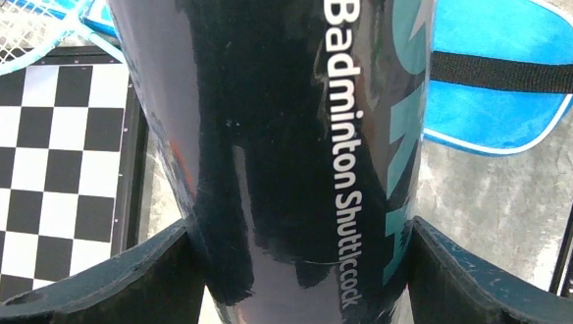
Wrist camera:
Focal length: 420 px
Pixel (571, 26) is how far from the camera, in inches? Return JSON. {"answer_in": 9.6}
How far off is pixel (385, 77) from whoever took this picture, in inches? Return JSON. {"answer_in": 3.2}
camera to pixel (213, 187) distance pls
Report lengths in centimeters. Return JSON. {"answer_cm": 9.5}
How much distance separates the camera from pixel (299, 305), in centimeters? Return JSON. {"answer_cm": 11.1}
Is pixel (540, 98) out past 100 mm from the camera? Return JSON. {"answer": true}
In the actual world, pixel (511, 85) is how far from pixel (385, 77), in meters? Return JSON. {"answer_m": 0.211}
